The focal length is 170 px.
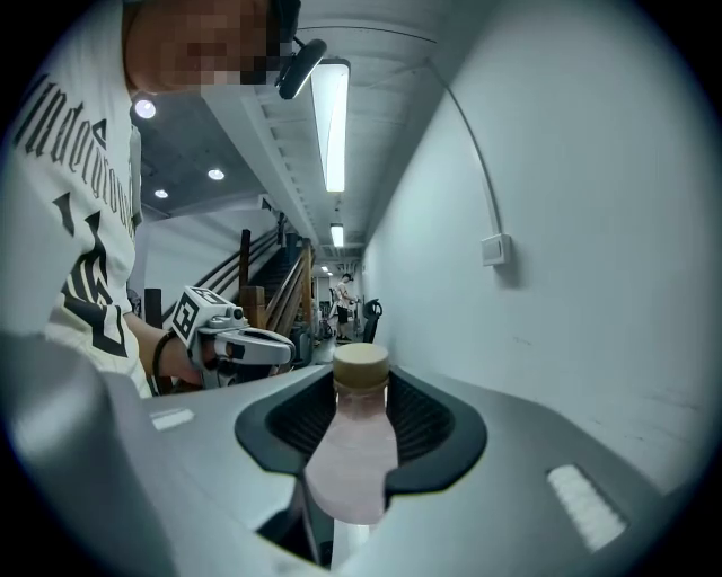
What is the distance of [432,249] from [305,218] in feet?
8.246

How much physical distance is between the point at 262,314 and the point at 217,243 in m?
2.554

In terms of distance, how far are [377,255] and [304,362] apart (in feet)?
7.331

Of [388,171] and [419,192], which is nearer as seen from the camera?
[419,192]

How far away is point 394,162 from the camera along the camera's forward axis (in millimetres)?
1559

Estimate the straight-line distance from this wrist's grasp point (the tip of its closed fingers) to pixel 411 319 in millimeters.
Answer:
1341

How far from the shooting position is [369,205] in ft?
9.137

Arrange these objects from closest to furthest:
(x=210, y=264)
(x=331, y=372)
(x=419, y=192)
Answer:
(x=331, y=372) → (x=419, y=192) → (x=210, y=264)

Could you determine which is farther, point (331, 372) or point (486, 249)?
point (486, 249)

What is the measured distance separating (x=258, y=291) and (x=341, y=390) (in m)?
1.527

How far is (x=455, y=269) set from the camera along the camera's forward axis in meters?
0.759

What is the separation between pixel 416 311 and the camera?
49.13 inches

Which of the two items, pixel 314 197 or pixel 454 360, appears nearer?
pixel 454 360

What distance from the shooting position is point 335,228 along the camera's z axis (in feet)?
9.364

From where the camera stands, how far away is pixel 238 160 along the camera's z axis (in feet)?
6.318

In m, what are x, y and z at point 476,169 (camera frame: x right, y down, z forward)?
(0.449, -0.459, 0.524)

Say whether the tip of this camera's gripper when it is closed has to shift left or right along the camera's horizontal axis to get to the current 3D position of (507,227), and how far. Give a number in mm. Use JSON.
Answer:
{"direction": "right", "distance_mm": 474}

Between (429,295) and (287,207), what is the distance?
89.17 inches

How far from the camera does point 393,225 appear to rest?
178.1 cm

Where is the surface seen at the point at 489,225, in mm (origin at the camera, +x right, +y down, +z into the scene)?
(459, -217, 521)

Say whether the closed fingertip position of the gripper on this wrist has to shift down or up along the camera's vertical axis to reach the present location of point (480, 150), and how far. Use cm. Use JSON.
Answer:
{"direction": "up", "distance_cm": 57.5}

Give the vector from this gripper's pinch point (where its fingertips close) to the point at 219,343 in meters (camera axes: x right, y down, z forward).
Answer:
(-0.189, 0.026, 0.080)

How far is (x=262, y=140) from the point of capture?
3.333 ft

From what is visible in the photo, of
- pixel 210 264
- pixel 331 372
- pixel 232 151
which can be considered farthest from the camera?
pixel 210 264

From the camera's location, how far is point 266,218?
449.4 centimetres

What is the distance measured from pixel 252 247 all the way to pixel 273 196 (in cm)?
256.5

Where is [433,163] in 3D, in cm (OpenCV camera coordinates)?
(41.4, -71.2, 83.4)
